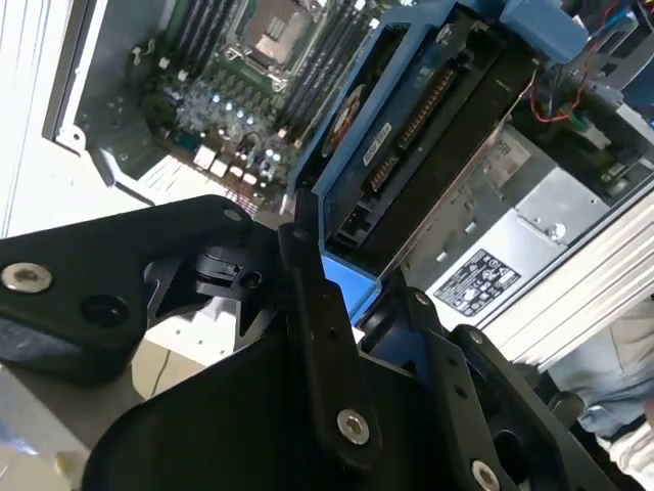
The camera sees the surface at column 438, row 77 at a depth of 0.113 m.
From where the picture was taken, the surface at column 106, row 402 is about 0.063 m away.
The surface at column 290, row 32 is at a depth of 0.395 m.
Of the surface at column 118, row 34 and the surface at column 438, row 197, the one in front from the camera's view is the surface at column 438, row 197.
